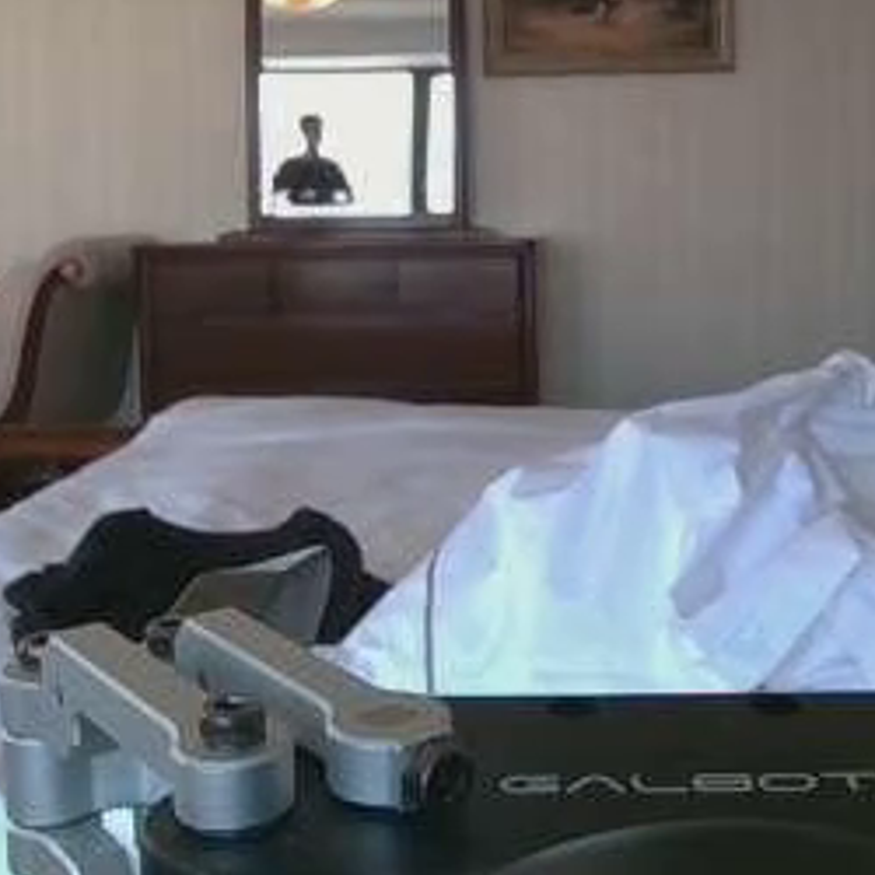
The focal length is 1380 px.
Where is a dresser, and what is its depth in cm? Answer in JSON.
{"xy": [421, 320], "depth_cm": 392.7}
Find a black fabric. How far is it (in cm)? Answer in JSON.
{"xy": [127, 572], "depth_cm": 115.4}
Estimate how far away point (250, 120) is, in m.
4.361
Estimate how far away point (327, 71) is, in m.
4.349
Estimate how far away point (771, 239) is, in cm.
438.9
